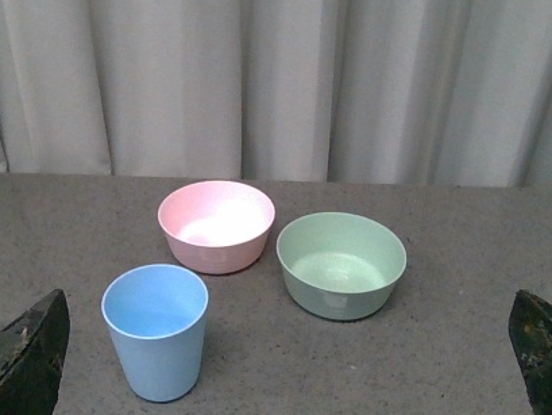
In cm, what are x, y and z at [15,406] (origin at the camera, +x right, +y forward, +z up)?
(-3.9, 7.8, -2.9)

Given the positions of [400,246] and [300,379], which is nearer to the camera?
[300,379]

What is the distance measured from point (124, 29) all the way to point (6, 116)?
0.673ft

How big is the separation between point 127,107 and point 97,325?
29.0cm

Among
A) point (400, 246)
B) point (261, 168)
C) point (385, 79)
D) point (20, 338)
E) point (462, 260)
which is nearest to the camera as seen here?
point (20, 338)

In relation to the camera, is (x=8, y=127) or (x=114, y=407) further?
(x=8, y=127)

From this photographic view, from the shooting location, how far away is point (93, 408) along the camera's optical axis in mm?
401

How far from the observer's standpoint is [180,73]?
613 millimetres

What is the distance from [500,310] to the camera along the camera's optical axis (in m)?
0.515

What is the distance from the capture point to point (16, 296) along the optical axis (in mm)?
499

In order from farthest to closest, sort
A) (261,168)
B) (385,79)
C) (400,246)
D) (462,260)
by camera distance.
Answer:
1. (261,168)
2. (385,79)
3. (462,260)
4. (400,246)

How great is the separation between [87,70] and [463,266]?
46.9cm

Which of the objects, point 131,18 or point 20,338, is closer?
point 20,338

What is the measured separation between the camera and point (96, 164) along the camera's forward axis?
0.687 m

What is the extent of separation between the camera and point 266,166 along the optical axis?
28.24 inches

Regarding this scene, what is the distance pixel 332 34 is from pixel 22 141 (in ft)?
1.360

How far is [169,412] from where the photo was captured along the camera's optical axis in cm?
40.3

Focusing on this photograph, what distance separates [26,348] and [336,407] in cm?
37.0

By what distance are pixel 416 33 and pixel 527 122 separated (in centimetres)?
18.5

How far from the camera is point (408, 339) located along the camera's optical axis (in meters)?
0.477

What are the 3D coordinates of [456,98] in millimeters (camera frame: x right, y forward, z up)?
(231, 701, 141)

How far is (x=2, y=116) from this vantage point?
659 mm

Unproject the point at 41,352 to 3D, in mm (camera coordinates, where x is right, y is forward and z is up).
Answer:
(-38, 84, -23)
